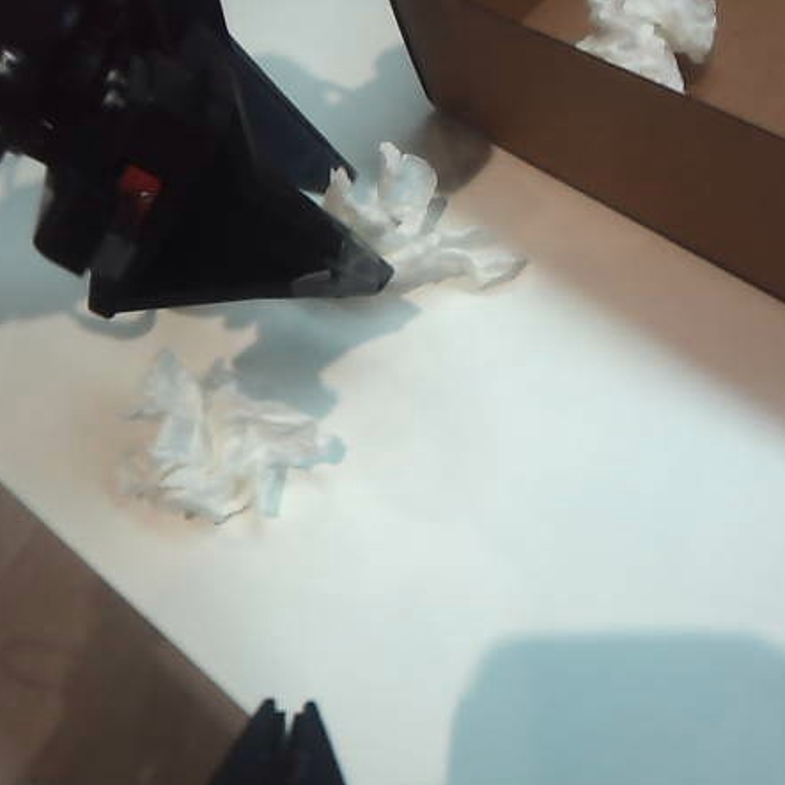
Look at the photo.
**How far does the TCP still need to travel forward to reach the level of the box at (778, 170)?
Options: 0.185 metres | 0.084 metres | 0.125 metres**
0.125 metres

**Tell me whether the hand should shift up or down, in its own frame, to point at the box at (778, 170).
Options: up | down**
up

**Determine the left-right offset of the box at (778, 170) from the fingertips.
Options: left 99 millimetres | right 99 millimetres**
right 99 millimetres

